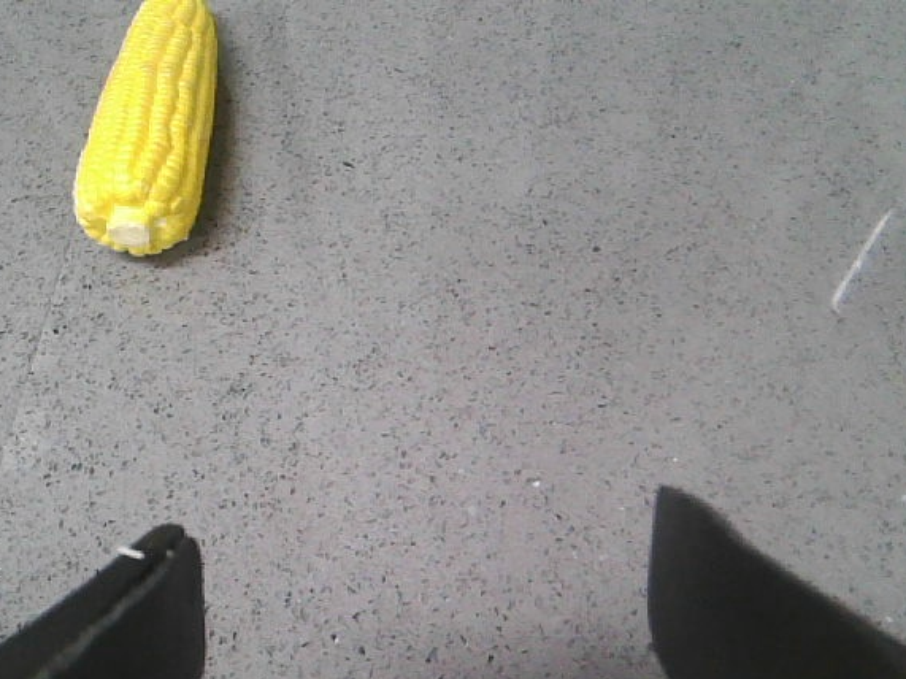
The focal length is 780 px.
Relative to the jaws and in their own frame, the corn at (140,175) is 114 mm to the left, 31 mm up and 221 mm forward.
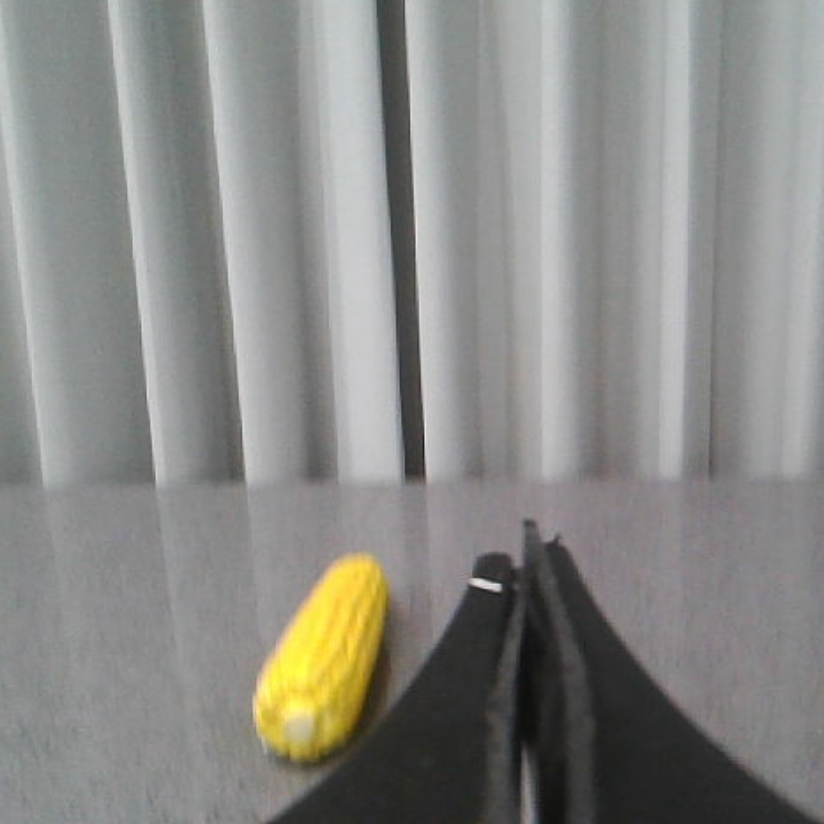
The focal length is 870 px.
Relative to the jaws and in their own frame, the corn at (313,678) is 96 mm to the left, 202 mm down and 234 mm forward.
